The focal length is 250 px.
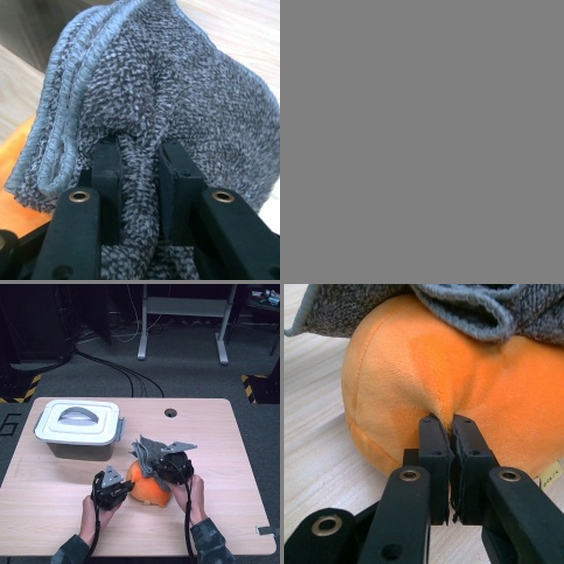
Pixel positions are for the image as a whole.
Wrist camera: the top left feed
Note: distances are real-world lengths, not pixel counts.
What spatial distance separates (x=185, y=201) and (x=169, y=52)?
0.066 meters

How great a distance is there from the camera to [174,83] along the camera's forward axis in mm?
106

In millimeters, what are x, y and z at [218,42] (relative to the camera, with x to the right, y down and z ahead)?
(90, -113, 303)

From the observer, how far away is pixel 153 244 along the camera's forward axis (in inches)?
3.24

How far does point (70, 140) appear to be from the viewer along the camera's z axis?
0.090m

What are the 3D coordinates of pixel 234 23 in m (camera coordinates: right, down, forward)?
(0.115, -0.142, 0.321)

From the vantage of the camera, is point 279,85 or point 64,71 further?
point 279,85

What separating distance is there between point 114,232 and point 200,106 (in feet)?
0.208

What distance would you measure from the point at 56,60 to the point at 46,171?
1.64 inches

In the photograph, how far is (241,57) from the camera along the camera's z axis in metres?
0.288

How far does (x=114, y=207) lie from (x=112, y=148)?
0.021 metres

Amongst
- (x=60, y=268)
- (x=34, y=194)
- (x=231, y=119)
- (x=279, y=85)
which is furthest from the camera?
(x=279, y=85)

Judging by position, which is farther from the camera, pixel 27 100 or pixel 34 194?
pixel 27 100

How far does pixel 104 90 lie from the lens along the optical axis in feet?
0.288

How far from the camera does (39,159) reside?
0.295 feet

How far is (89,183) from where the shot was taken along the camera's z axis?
7.9 centimetres

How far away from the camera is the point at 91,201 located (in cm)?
6.5
